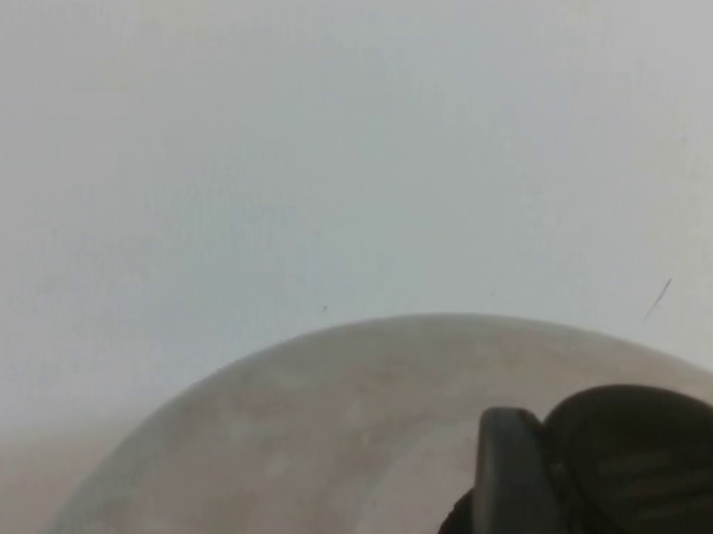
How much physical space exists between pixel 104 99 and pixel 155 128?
0.072 ft

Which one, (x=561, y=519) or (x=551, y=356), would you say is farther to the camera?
(x=551, y=356)

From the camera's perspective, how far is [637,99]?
418 millimetres

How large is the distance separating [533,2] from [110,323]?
22.5 cm

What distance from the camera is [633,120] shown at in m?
0.424

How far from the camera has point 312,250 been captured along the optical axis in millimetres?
381

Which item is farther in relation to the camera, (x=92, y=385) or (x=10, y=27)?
(x=92, y=385)

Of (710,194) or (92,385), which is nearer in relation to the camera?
(92,385)

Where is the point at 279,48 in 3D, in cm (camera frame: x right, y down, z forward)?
(-3.0, -8.4, 32.5)

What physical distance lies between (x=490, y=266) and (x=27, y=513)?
249mm

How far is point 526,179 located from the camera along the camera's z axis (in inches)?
16.29

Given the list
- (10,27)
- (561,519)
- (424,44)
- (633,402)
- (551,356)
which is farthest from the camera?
(551,356)

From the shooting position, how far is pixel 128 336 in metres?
0.362

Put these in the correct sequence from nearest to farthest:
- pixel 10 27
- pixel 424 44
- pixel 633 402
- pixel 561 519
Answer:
pixel 561 519 → pixel 633 402 → pixel 10 27 → pixel 424 44

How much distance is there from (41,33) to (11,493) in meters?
0.207

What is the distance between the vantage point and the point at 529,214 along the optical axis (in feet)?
1.399

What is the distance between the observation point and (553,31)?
1.234ft

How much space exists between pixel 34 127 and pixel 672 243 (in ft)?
1.137

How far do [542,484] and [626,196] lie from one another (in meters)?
0.384

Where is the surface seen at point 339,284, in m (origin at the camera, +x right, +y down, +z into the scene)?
(-0.008, 0.008, 0.397)

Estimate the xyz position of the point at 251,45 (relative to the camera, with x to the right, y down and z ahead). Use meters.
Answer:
(-0.040, -0.084, 0.319)

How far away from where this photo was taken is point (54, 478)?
1.253ft

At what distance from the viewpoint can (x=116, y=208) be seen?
0.330 metres
